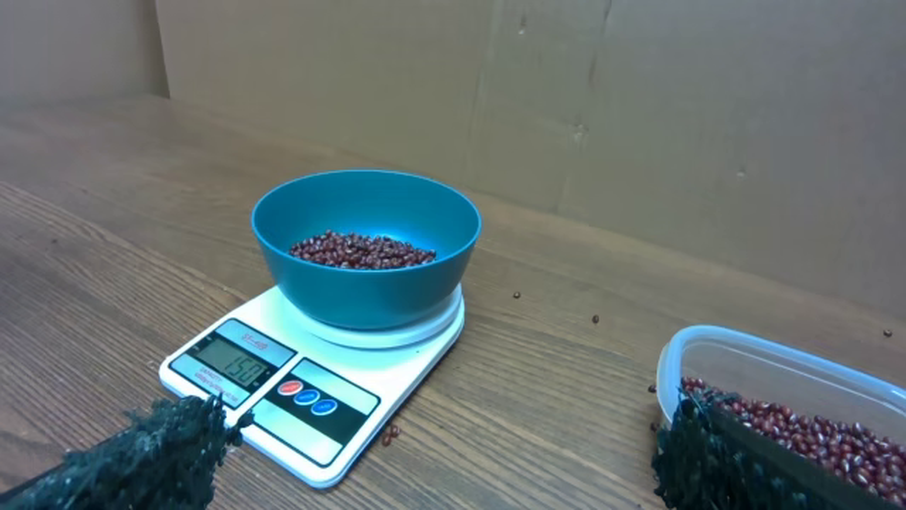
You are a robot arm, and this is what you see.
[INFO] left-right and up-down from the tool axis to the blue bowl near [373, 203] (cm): left by 7, down by 6
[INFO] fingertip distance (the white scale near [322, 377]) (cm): 23
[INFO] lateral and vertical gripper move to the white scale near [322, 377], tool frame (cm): left by 9, down by 13
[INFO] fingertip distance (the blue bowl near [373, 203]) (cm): 34
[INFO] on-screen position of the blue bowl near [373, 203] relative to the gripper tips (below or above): above
